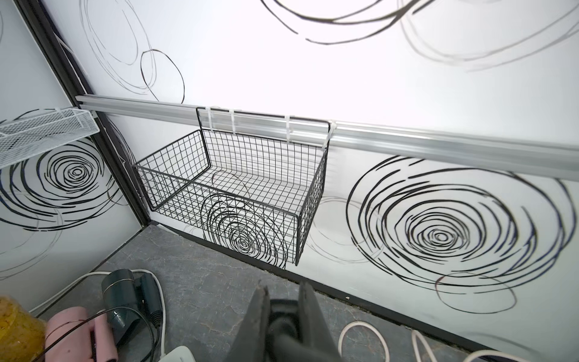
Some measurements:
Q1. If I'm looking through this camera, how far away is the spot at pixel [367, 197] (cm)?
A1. Approximately 39.8 cm

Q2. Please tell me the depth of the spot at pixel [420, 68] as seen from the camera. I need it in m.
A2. Approximately 0.263 m

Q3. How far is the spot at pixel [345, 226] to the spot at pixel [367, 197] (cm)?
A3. Approximately 9.3 cm

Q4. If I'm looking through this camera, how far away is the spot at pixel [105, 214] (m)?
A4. Approximately 0.668 m

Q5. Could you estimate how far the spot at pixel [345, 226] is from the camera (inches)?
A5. Approximately 18.0 in

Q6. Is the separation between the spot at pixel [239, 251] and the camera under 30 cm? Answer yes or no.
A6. No

